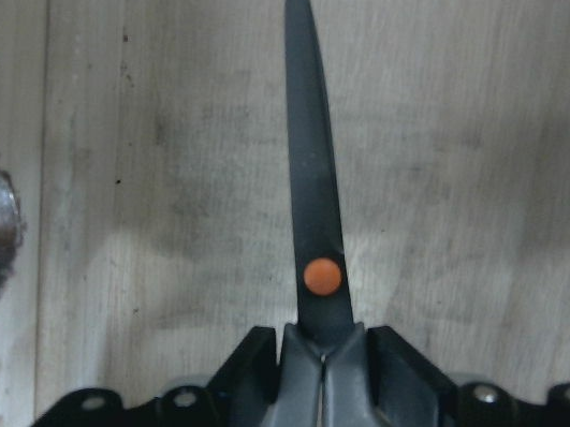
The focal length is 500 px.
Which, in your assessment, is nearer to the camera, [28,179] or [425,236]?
[28,179]

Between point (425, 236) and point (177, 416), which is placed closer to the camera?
point (177, 416)

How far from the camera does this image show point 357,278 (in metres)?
0.186

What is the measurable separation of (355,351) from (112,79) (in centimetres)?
12.2

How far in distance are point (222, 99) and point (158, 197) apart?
0.044 m

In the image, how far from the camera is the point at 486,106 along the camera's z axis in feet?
0.581

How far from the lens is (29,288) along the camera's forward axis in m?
0.146

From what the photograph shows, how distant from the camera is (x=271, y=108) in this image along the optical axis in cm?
17.9

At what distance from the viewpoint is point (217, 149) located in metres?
0.182

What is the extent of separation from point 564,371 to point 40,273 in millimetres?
191

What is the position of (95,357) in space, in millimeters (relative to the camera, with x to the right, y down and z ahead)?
(-70, 53, 183)

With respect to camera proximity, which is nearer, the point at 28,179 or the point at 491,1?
the point at 28,179

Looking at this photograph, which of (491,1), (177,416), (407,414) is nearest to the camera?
(177,416)

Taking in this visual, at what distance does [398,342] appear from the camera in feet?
0.416

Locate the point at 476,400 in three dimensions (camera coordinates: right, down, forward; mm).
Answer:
(37, 36, 96)

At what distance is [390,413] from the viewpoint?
12.3cm

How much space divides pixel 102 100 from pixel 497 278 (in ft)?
0.510

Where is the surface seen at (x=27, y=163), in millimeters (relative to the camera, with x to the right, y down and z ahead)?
(-72, -14, 139)

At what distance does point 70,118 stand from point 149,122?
0.035 meters

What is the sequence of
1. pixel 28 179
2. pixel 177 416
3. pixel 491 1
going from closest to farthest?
1. pixel 177 416
2. pixel 28 179
3. pixel 491 1

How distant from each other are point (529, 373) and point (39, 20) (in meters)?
0.206

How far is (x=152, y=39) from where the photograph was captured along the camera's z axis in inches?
6.97

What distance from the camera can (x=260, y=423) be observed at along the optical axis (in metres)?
0.124
